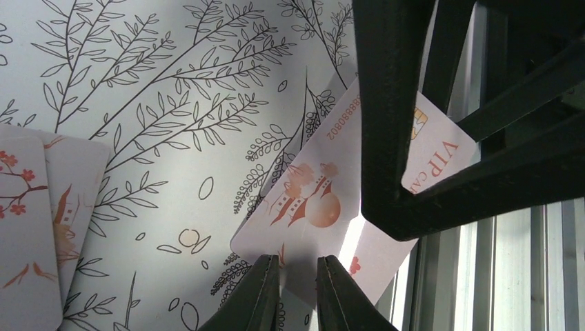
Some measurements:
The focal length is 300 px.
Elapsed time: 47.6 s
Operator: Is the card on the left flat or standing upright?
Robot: It is lying flat on the leaf-patterned surface.
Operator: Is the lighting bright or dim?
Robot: Fairly dim
Operator: In this image, which is closer: the point at column 362, row 267 or the point at column 35, row 296?
Robot: The point at column 35, row 296
Operator: Please tell me the depth of the pale pinkish-white credit card at column 310, row 200 as seen from the camera.
Robot: Roughly 103 mm
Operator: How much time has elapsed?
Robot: The elapsed time is 47.6 s.
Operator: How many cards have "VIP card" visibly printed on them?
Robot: One
